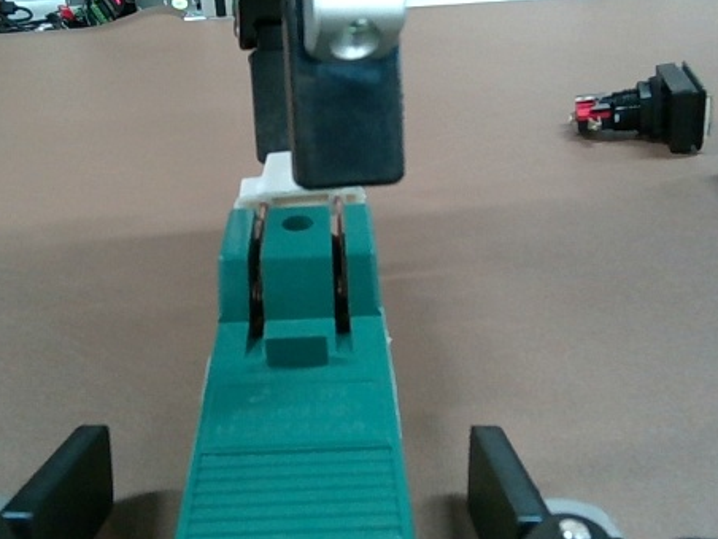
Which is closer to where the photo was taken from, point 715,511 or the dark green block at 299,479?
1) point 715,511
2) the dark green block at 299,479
2)
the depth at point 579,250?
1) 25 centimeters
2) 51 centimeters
1)
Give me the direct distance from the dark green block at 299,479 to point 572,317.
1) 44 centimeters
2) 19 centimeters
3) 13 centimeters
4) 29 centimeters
3)
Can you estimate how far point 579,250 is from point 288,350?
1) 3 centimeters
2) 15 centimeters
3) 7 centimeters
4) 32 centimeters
2)
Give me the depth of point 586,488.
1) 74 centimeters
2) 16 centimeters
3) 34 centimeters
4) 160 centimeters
2)
